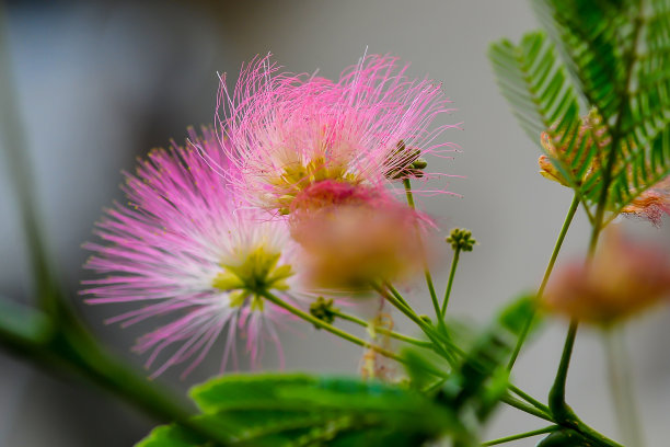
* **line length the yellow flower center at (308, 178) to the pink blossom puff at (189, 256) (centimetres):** 3
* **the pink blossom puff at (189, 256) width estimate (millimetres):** 44
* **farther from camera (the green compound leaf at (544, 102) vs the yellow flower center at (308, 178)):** yellow flower center
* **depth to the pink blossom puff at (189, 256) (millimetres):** 220
